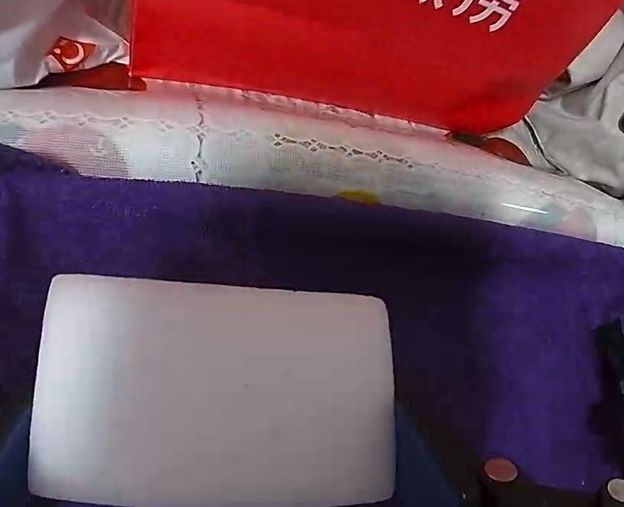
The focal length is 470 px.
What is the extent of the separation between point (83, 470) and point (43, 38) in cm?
17.1

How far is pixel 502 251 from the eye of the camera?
7.87 inches

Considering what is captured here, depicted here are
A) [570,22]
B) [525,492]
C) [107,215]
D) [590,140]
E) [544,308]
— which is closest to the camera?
[525,492]

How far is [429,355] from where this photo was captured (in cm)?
18.9

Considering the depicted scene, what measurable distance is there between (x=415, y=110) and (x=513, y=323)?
118 mm

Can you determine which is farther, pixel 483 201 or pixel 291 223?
pixel 483 201

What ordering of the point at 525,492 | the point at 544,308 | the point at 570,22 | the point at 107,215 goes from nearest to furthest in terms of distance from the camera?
the point at 525,492 → the point at 107,215 → the point at 570,22 → the point at 544,308

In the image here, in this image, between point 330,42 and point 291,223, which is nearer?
point 291,223

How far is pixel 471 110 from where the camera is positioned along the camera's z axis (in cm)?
24.0

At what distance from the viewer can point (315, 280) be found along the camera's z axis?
167mm

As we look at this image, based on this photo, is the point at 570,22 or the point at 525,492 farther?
the point at 570,22

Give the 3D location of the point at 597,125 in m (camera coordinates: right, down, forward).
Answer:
(0.198, -0.083, 0.265)

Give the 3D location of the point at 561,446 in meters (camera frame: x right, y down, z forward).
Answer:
(0.134, 0.097, 0.202)

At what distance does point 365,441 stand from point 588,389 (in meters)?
0.197

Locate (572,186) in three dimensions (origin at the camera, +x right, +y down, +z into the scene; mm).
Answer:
(151, -37, 236)

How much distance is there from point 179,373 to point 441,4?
177 millimetres

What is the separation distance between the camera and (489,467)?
7.7 centimetres

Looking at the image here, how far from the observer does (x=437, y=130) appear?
0.821ft

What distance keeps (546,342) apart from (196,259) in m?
0.185

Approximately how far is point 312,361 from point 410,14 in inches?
6.09

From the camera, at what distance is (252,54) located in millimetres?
194

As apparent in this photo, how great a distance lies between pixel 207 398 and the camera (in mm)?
89

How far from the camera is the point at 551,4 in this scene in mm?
175
